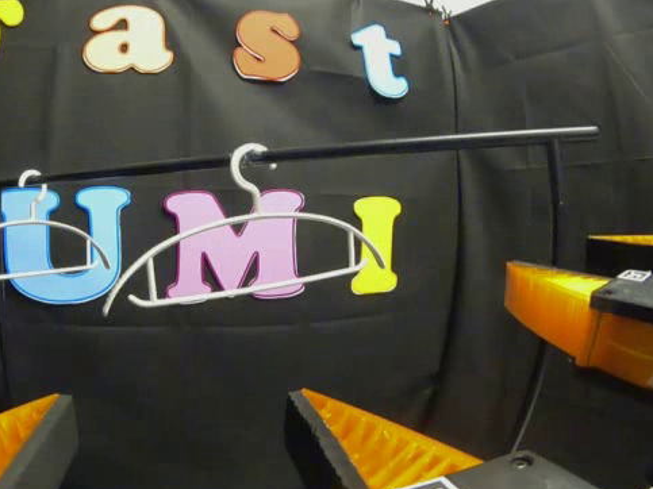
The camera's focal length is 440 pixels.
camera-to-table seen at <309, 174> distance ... no table in view
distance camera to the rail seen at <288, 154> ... 0.50 metres
